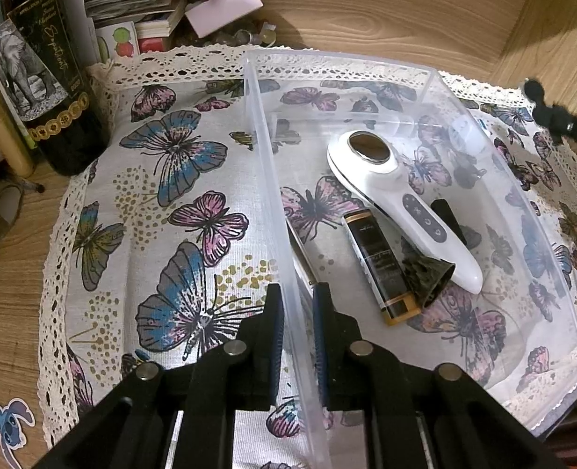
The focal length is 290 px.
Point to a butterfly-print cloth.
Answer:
[169,199]

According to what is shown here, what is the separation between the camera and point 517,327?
160 mm

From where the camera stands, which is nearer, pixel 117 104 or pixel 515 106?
pixel 117 104

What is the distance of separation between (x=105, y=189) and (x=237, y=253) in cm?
12.0

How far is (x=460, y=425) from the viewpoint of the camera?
0.047 metres

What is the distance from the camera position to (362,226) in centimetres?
17.7

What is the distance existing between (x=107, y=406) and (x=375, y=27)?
0.437 metres

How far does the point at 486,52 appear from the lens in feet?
1.081

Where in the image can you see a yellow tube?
(5, 137)

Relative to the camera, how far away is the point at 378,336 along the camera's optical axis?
157mm

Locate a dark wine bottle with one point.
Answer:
(37, 59)

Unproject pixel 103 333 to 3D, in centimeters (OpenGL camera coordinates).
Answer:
(-11.0, -6.0, -13.8)

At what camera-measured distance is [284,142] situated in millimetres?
224

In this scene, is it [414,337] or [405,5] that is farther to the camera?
[405,5]

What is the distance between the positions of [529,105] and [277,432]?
537mm

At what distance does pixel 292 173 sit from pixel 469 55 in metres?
0.412

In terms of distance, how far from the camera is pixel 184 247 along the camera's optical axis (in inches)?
6.65

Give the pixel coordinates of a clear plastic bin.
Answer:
(511, 216)

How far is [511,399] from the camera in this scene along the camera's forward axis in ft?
0.435

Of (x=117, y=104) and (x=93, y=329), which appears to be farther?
(x=117, y=104)

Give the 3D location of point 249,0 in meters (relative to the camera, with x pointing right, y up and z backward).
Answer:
(-0.040, 0.222, -0.205)
